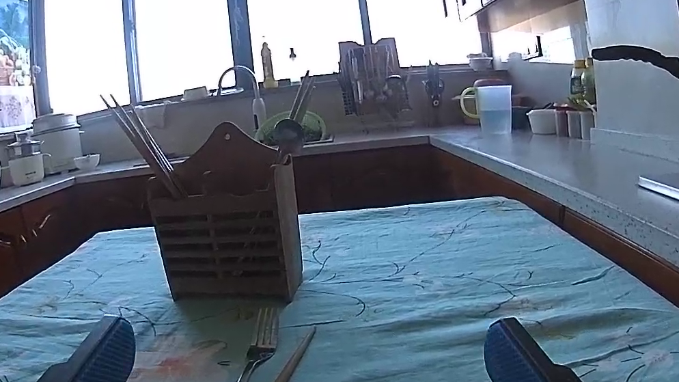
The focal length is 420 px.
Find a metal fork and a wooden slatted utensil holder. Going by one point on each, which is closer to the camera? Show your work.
Metal fork: at (265, 340), depth ≈ 32.9 cm
Wooden slatted utensil holder: at (231, 238), depth ≈ 39.9 cm
Compare the depths: 32.9 < 39.9
Answer: metal fork
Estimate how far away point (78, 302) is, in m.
0.427
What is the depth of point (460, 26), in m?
1.977
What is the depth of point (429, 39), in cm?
211.6
